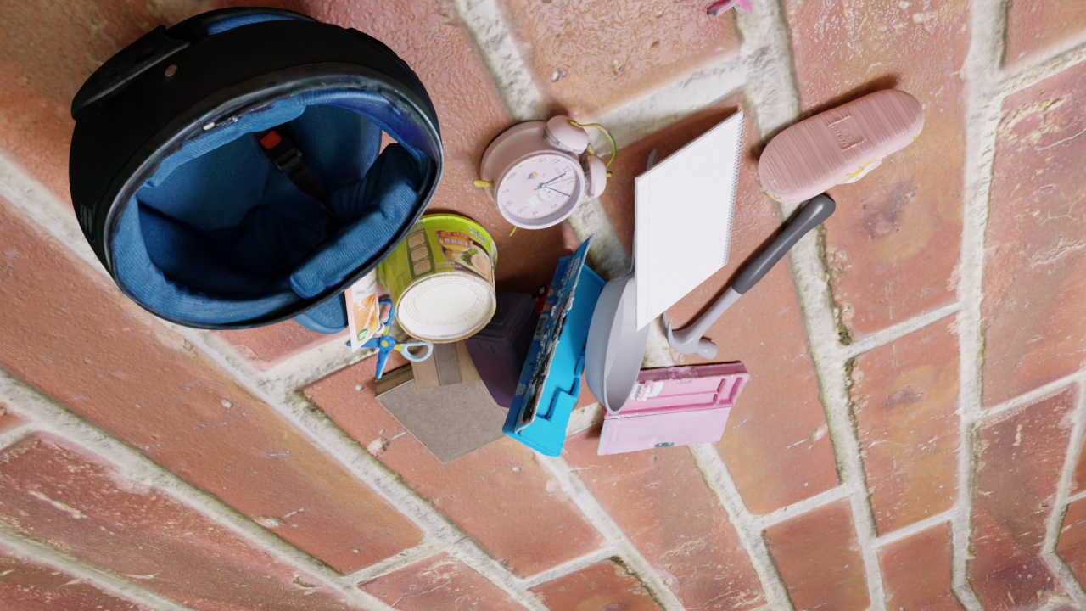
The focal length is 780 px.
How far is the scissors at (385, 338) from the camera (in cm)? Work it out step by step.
Edge pixels: (378, 301), (431, 355)
Actual span across the view ≈ 9.9 cm
Span in the image = √((431 − 378)² + (355 − 301)²) = 76 px
Depth = focal length × actual span ÷ span in the image = 780 × 9.9 ÷ 76 = 101.6 cm
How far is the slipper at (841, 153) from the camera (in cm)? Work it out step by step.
Edge pixels: (759, 178), (923, 112)
Actual span across the view ≈ 21.3 cm
Span in the image = √((923 − 759)² + (178 − 112)²) = 177 px
Depth = focal length × actual span ÷ span in the image = 780 × 21.3 ÷ 177 = 93.9 cm
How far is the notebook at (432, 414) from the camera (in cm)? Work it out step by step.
Edge pixels: (403, 365), (484, 446)
Actual span across the view ≈ 16.9 cm
Span in the image = √((484 − 403)² + (446 − 365)²) = 115 px
Depth = focal length × actual span ÷ span in the image = 780 × 16.9 ÷ 115 = 114.6 cm
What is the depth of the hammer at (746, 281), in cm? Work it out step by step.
Edge pixels: (667, 340), (835, 207)
Actual span across the view ≈ 30.2 cm
Span in the image = √((835 − 667)² + (340 − 207)²) = 214 px
Depth = focal length × actual span ÷ span in the image = 780 × 30.2 ÷ 214 = 110.1 cm
